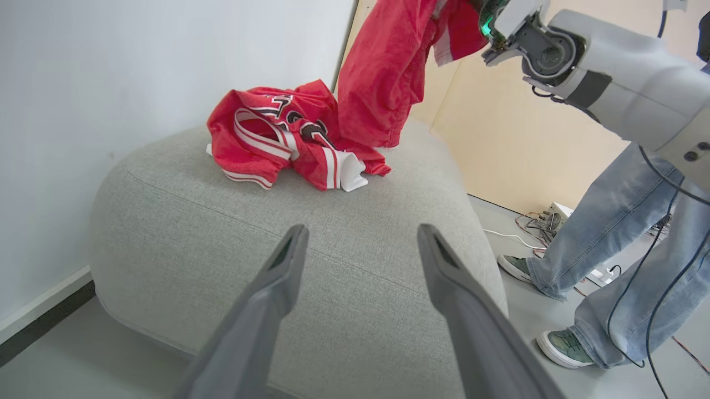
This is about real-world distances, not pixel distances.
The spot at pixel (543, 312) lies at a distance from the spot at pixel (503, 178) of about 0.867 m.
Looking at the spot at pixel (635, 330) and the spot at pixel (215, 170), the camera sits closer to the spot at pixel (215, 170).
Between the spot at pixel (300, 169) and the spot at pixel (543, 312), the one that comes first in depth is the spot at pixel (300, 169).
Looking at the spot at pixel (503, 178) and the spot at pixel (191, 118), the one further back is the spot at pixel (503, 178).
The Euclidean distance from the spot at pixel (215, 170) to the spot at pixel (635, 330) measures 0.966 m.
The distance from the camera to the spot at pixel (551, 157) is 1.441 m.
